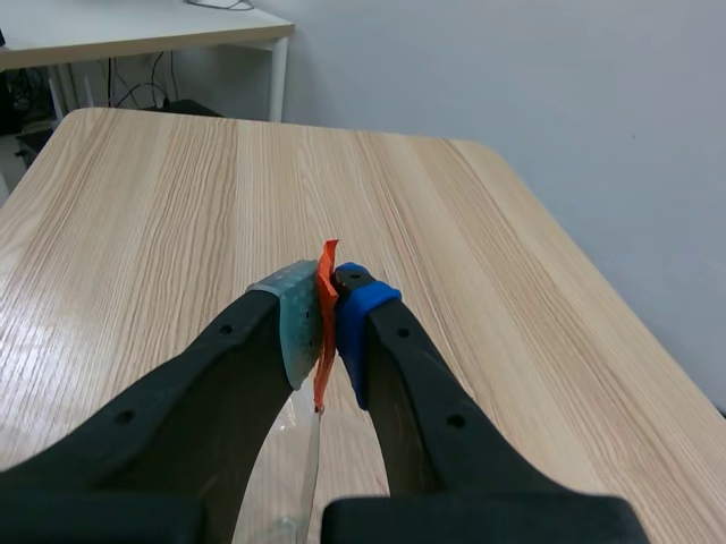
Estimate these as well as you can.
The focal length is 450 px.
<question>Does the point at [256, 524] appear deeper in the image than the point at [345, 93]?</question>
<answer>no</answer>
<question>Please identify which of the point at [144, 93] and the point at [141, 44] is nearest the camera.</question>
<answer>the point at [141, 44]</answer>
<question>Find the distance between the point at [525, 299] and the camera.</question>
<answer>0.435 metres</answer>
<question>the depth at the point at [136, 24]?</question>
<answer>0.795 metres</answer>
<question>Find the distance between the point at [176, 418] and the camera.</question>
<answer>0.065 metres</answer>
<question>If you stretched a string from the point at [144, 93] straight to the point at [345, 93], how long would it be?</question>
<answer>0.528 metres</answer>
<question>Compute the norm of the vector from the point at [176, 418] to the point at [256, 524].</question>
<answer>0.216 metres</answer>
